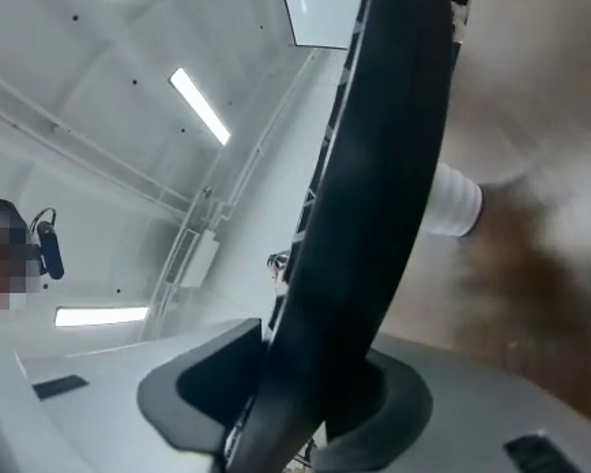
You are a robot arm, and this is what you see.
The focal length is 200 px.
is the camera less than 20 ft away from the spot at column 172, row 169
Yes or no?
Yes
Depth order question: does the spot at column 263, row 92 come after the spot at column 136, row 265 going away from the camera? Yes or no?
Yes
Give me the range from the camera to the spot at column 237, row 239. Answer in feet.
12
Which one is closer up, the spot at column 437, row 184 or the spot at column 187, row 209?
spot at column 437, row 184
What is the distance between the spot at column 187, row 209 and the spot at column 263, row 92, measured point to point? Answer in feet.
10
The spot at column 437, row 184 and the spot at column 172, row 169: distance? Answer in feet.
11
